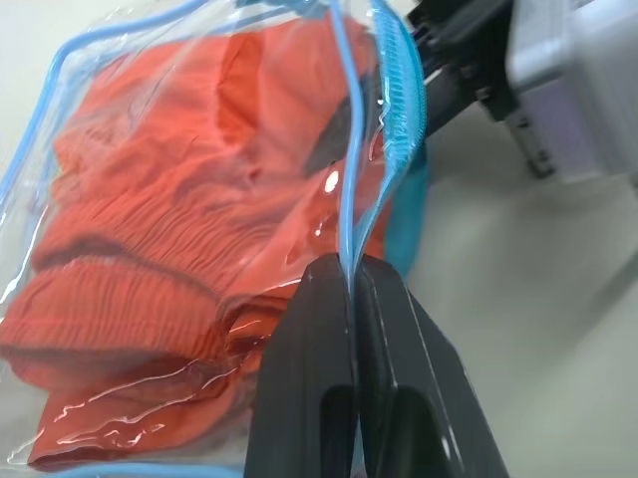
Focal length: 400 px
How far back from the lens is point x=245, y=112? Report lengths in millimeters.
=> ~161 millimeters
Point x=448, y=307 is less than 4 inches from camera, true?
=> no
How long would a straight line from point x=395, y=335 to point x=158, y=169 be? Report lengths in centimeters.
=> ~12.3 centimeters
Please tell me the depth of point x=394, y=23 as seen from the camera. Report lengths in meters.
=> ~0.119 meters
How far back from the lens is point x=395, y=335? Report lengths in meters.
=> ~0.065 meters
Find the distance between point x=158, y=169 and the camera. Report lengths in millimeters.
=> ~153 millimeters
